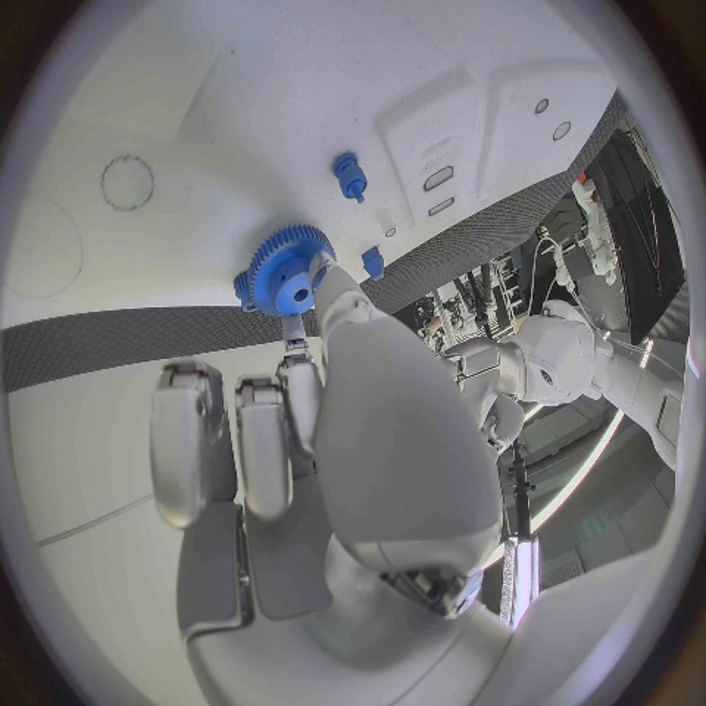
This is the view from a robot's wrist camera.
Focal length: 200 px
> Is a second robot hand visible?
Yes, on the right.
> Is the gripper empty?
No, it's holding something.
> Determine the distance from the point at (283, 268) to the spot at pixel (203, 215). Give it in inches.
2.2 inches.
> Which one is closer to the lens, the spot at pixel (394, 287) or the spot at pixel (203, 215), in this image?
The spot at pixel (203, 215).
> Between the spot at pixel (187, 209) and the point at (283, 268), what's closest to the camera?
The spot at pixel (187, 209).
> Depth reading at the spot at pixel (331, 215)? Give it in inches.
5.0 inches.
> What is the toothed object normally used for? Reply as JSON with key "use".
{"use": "transmitting rotation between machine parts"}
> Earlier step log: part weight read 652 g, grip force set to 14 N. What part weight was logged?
The logged part weight was 652 g.
